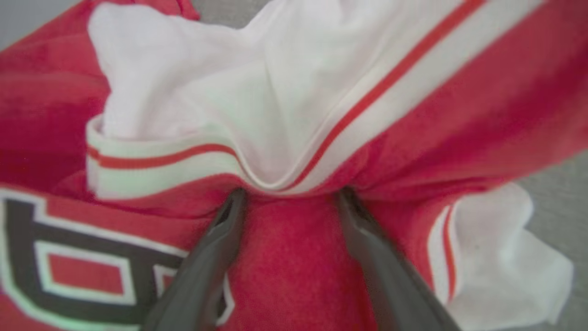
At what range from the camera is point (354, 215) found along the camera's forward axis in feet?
0.28

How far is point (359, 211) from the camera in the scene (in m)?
0.09
